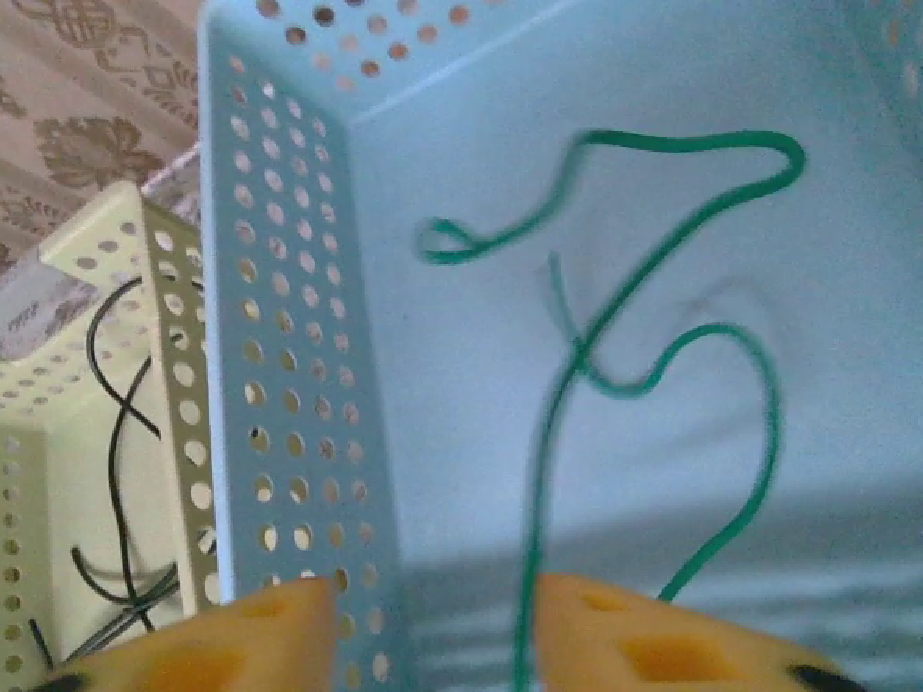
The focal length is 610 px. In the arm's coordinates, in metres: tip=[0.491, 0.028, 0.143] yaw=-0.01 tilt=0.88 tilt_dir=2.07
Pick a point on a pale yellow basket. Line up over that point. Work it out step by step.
Pale yellow basket: pixel (14, 430)
Where the gripper would land: (622, 581)
Offset right in the picture ≈ -0.325 m
Offset up in the picture ≈ 0.083 m
Picture right, in the arm's axes = (cos(yaw), sin(yaw)) = (cos(-0.01), sin(-0.01)) = (1.000, -0.010)
Picture up, in the arm's axes = (-sin(yaw), cos(yaw)) = (0.010, 1.000)
Move = offset right * picture right + offset up * picture up = -0.325 * (1.000, -0.010) + 0.083 * (0.010, 1.000) = (-0.324, 0.086) m
New position = tip + move = (0.491, 0.028) + (-0.324, 0.086) = (0.167, 0.114) m
Distance to move = sqrt((-0.324)^2 + 0.086^2) = 0.335 m
Lined up before moving (within 0.02 m)? 0.335 >= 0.02, so no
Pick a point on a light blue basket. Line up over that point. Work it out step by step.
Light blue basket: pixel (380, 381)
Where the gripper would land: (622, 581)
Offset right in the picture ≈ -0.088 m
Offset up in the picture ≈ 0.079 m
Picture right, in the arm's axes = (cos(yaw), sin(yaw)) = (cos(-0.01), sin(-0.01)) = (1.000, -0.010)
Picture up, in the arm's axes = (-sin(yaw), cos(yaw)) = (0.010, 1.000)
Move = offset right * picture right + offset up * picture up = -0.088 * (1.000, -0.010) + 0.079 * (0.010, 1.000) = (-0.087, 0.080) m
New position = tip + move = (0.491, 0.028) + (-0.087, 0.080) = (0.404, 0.108) m
Distance to move = sqrt((-0.087)^2 + 0.080^2) = 0.118 m
Lined up before moving (within 0.02 m)? 0.118 >= 0.02, so no
